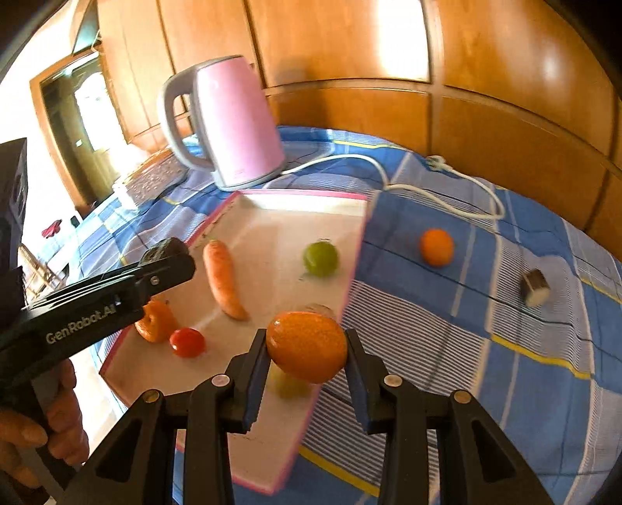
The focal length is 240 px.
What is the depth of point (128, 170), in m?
0.419
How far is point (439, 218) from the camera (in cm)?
24.9
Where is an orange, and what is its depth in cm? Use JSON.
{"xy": [305, 344], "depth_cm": 9.5}
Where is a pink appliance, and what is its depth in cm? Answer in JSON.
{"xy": [229, 113], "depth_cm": 29.6}
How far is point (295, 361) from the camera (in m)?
0.095
